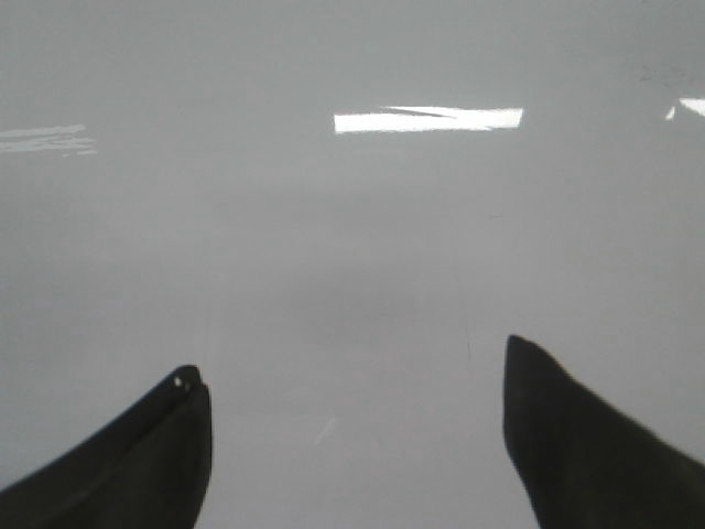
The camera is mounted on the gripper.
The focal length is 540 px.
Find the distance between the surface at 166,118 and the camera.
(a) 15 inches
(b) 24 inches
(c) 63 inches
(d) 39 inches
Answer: (a)
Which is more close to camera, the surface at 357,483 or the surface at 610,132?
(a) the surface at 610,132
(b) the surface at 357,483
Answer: (a)
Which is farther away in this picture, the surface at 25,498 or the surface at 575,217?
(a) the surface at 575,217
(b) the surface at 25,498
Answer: (a)
